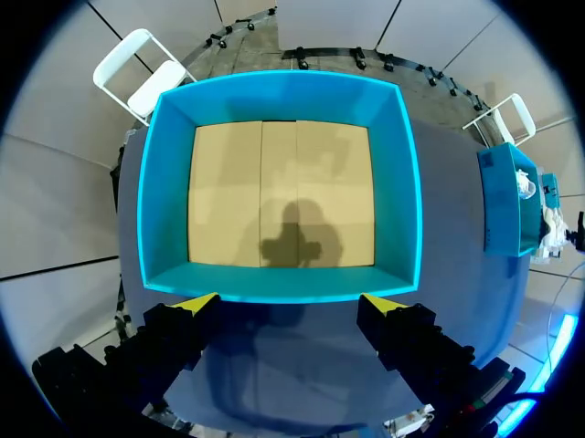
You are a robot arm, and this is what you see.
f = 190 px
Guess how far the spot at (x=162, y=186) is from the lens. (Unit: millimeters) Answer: 251 mm.
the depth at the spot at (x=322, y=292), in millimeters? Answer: 217 mm.
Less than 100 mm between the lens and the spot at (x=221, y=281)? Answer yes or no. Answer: No.
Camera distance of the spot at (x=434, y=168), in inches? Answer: 13.6 in.
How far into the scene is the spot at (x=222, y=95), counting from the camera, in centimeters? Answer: 24.2 cm.
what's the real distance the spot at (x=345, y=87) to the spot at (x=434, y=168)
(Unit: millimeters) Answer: 292 mm.
